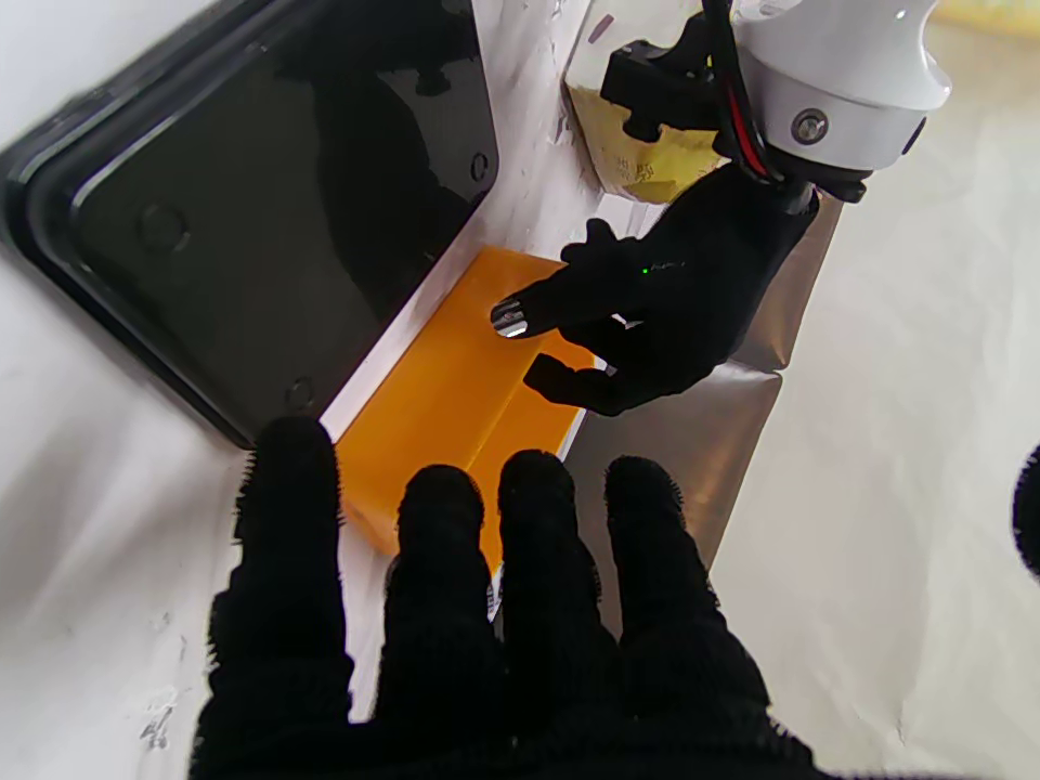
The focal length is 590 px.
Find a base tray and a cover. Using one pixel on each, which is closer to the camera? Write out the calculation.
Base tray: pixel (273, 217), depth ≈ 15.9 cm
Cover: pixel (449, 401), depth ≈ 26.2 cm
Depths: 15.9 < 26.2
Answer: base tray
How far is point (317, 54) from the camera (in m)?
0.16
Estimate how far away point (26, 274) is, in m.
0.13
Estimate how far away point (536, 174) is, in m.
0.35
